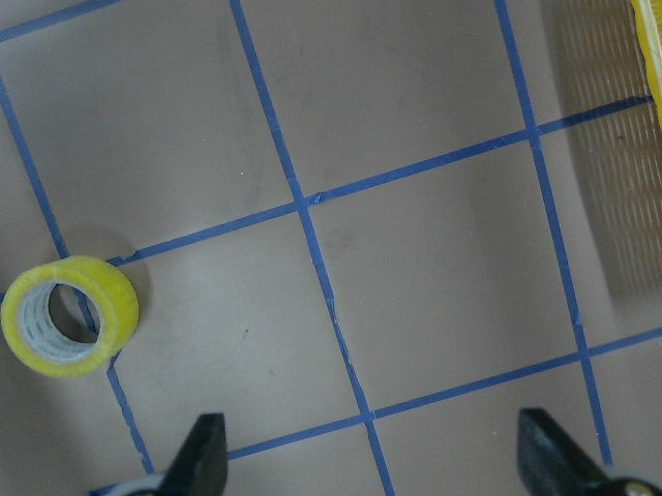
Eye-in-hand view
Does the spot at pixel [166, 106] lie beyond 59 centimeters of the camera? no
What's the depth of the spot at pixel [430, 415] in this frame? 51.7 centimeters
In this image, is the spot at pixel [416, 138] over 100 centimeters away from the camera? no
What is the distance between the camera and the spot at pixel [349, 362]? 50.7 centimeters
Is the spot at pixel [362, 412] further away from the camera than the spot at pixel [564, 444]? yes
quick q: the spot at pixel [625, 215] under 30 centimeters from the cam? no
